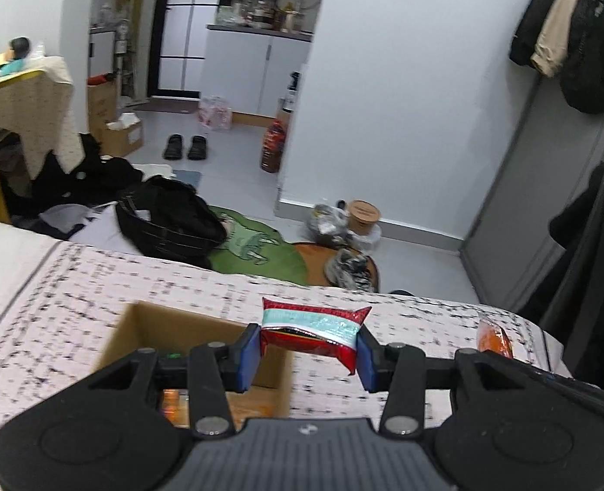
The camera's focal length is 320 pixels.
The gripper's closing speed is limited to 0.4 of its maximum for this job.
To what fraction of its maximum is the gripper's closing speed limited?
The closing speed is limited to 0.4 of its maximum.
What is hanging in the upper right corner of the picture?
Dark and beige garments or bags
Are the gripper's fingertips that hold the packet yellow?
No, the fingertips holding the packet are blue.
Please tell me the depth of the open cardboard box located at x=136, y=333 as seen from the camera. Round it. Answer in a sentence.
Relative to the camera, the open cardboard box located at x=136, y=333 sits at a depth of 28 centimetres.
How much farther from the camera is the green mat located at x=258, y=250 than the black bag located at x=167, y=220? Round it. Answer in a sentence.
The additional distance from the camera to the green mat located at x=258, y=250, beyond the black bag located at x=167, y=220, is 25 centimetres.
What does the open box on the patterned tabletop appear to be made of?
It appears to be made of cardboard.
